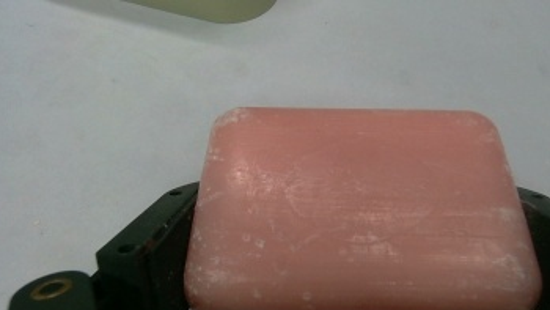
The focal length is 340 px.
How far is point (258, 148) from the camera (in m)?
0.077
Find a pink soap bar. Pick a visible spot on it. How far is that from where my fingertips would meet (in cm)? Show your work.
Where the fingertips would meet: at (348, 208), depth ≈ 11.2 cm
Pink soap bar: at (360, 225), depth ≈ 6.8 cm
Forward = object depth − fingertip depth = 6.8 − 11.2 = -4.4 cm
Right of the fingertips ≈ -0.1 cm
Down from the fingertips ≈ 0.1 cm
Straight-line distance = √(forward² + right² + down²) = √((-4.4)² + (-0.1)² + 0.1²) = 4.4 cm
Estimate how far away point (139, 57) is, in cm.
13.8
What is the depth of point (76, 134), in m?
0.121
